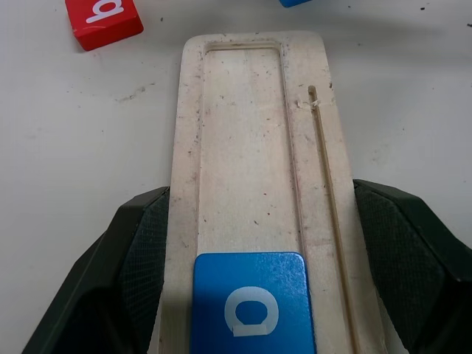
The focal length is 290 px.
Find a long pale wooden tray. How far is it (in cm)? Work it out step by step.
Pixel: (262, 182)
Endpoints: (170, 192), (353, 192)
Span in pixels = 353 - 170 = 183 px
True span: about 6.2 cm
Depth = focal length * true span / span in pixels = 290 * 6.2 / 183 = 9.8 cm
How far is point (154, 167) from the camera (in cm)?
10.9
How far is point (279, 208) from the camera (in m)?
0.10
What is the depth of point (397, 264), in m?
0.07
